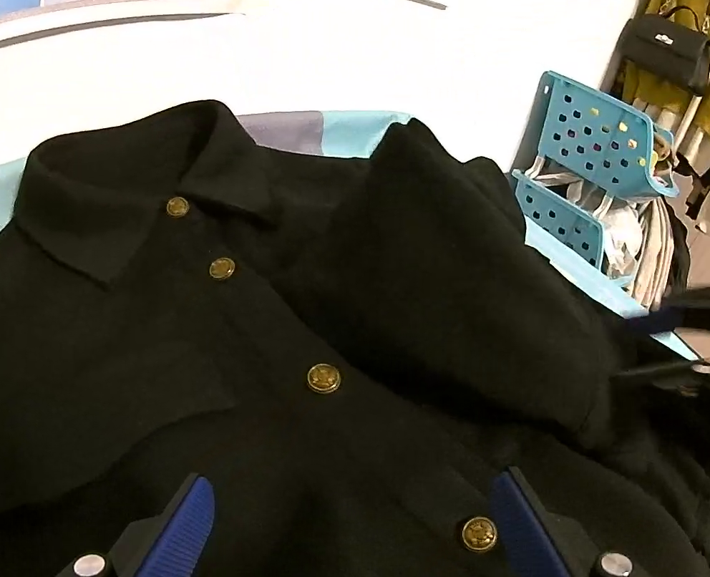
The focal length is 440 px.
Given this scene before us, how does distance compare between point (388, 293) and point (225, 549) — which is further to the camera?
point (388, 293)

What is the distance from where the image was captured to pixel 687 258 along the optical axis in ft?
3.035

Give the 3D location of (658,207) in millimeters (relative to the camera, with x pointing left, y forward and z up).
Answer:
(-709, 854, 223)

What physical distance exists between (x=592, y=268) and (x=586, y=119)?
478 mm

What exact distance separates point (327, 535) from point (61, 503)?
10.5cm

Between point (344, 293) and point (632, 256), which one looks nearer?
point (344, 293)

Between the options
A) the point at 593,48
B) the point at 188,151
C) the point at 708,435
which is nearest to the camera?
the point at 708,435

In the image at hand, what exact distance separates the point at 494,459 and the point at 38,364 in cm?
21.3

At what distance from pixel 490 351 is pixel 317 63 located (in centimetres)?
41.2

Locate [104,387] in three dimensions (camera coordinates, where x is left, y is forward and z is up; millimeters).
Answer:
(110, 167, -39)

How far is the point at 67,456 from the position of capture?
0.458 feet

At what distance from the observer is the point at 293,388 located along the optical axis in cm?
18.4

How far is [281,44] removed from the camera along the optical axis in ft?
1.382

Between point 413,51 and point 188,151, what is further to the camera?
point 413,51

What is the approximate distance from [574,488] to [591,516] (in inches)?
0.61

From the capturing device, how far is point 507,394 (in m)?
0.181

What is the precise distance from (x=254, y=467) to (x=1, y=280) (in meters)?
0.192

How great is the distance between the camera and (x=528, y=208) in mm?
804

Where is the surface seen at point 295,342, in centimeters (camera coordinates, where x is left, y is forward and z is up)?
(2.8, 20.3, -2.5)

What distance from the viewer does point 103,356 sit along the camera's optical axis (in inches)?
7.03

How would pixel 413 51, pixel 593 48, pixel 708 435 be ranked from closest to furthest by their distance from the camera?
pixel 708 435, pixel 413 51, pixel 593 48

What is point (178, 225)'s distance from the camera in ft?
0.816

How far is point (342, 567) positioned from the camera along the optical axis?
5.03 inches
